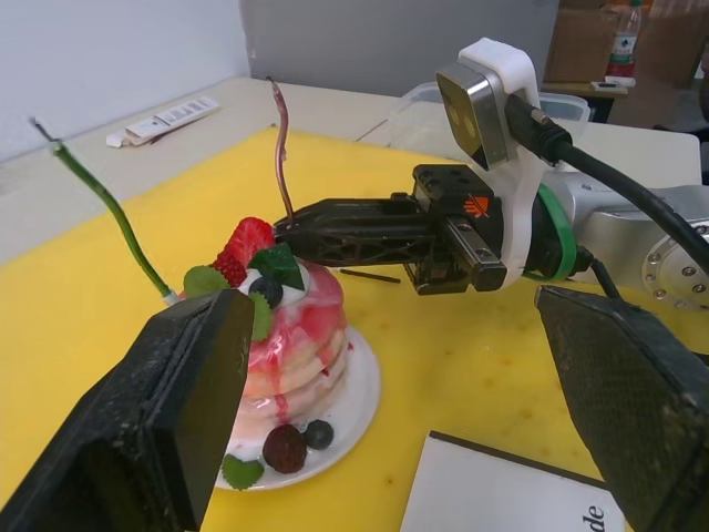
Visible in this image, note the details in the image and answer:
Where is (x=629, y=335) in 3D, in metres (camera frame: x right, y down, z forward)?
(0.044, 0.011, 0.070)

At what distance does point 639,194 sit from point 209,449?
13.3 centimetres

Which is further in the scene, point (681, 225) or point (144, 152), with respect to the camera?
point (144, 152)

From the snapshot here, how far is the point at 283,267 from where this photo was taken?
7.77 inches

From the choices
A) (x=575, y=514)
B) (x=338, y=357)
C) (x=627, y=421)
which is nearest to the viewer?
(x=627, y=421)

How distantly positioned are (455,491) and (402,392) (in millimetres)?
64

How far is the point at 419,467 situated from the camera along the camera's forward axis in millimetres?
203

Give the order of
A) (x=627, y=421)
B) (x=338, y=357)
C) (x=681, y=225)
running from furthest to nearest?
(x=338, y=357) → (x=681, y=225) → (x=627, y=421)

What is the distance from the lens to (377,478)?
0.211m

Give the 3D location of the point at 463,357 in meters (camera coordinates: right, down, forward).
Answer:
(0.064, 0.054, 0.263)

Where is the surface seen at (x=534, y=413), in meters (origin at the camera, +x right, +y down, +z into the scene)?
(0.095, 0.078, 0.232)

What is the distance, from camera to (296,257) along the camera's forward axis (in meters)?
0.214

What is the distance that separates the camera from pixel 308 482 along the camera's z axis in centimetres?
21.2

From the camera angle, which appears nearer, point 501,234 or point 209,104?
point 501,234

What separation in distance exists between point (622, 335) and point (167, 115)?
78.6 cm

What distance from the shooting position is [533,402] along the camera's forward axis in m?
0.236

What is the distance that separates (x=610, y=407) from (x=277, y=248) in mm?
155

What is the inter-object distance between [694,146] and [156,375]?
61.5 cm

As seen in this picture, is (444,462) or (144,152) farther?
(144,152)

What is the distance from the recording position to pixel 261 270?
0.196 m

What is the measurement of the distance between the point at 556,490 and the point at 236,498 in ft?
0.484

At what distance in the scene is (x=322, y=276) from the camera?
0.722 feet

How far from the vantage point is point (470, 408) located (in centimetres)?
23.7
